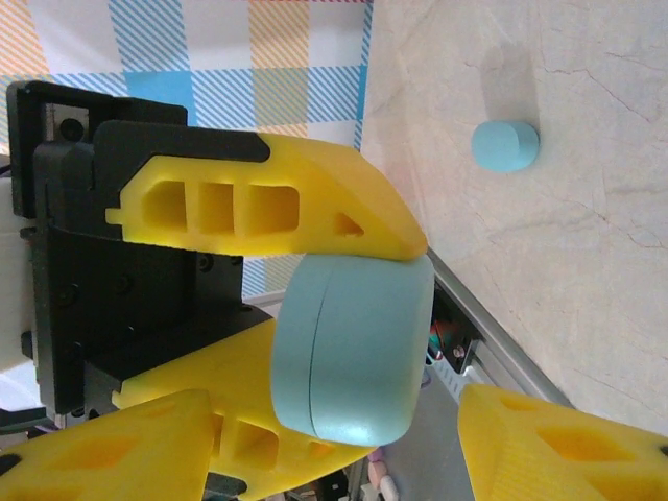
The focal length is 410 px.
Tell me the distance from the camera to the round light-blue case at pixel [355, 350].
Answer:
7.2 cm.
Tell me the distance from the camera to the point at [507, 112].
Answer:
35.2 cm.
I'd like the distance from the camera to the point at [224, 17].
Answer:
55.6 cm.
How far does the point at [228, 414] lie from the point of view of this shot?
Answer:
9.3 cm.
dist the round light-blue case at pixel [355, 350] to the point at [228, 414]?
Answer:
4.0 cm.
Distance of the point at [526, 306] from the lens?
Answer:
36.7 cm.
